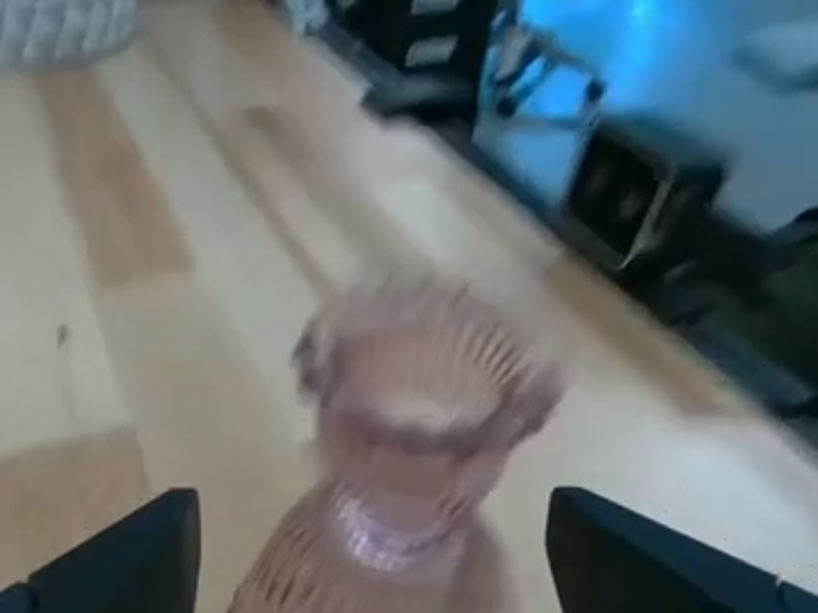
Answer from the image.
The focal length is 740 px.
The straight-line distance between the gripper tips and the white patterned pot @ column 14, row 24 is 16.7 inches.
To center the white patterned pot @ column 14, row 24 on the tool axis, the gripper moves 7.1 inches to the left and 4.5 inches up.
